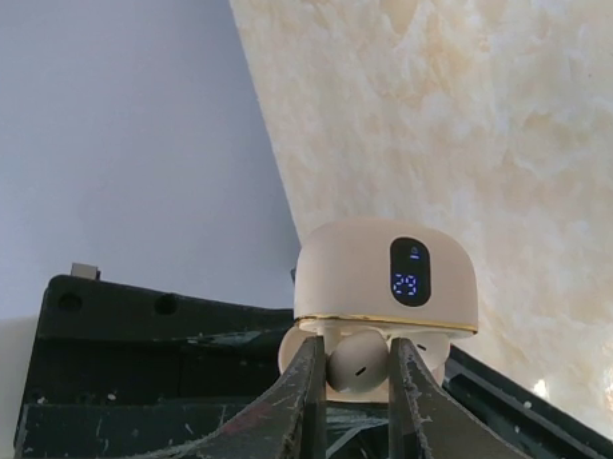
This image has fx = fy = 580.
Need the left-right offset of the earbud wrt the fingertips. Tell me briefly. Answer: Roughly 0.2cm left for the earbud.
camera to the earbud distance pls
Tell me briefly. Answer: The camera is 14.2cm from the earbud.
